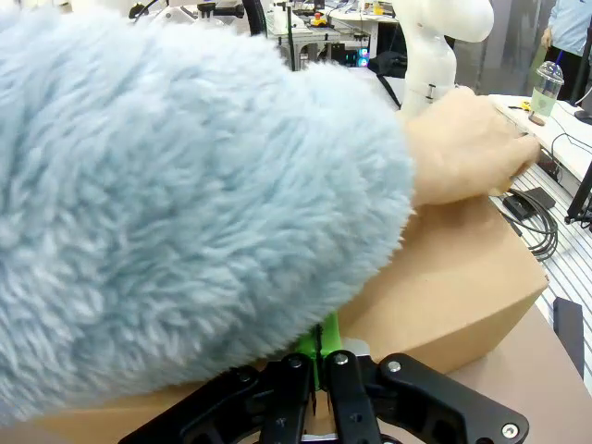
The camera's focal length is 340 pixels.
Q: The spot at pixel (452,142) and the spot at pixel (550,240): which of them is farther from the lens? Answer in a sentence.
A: That's the spot at pixel (550,240).
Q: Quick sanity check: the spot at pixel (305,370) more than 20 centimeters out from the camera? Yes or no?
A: no
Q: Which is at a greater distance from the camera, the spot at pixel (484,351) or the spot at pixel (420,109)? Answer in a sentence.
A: That's the spot at pixel (420,109).
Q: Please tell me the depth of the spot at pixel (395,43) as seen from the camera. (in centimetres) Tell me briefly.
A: Around 205.8 centimeters.
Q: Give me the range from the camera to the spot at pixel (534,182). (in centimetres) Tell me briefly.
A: Approximately 67.5 centimeters.
